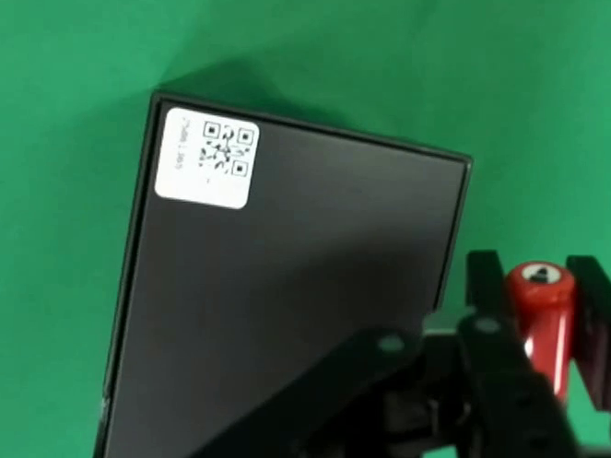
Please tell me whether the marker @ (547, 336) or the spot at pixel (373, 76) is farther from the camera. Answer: spot at pixel (373, 76)
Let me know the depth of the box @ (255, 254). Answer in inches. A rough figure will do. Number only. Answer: 8
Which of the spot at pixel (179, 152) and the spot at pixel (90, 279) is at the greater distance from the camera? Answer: spot at pixel (90, 279)
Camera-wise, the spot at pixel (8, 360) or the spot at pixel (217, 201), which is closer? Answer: spot at pixel (217, 201)
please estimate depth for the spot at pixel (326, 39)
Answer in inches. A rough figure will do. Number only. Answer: 11
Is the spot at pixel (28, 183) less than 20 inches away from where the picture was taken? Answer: Yes.
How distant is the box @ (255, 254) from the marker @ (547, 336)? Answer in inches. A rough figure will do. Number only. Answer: 4
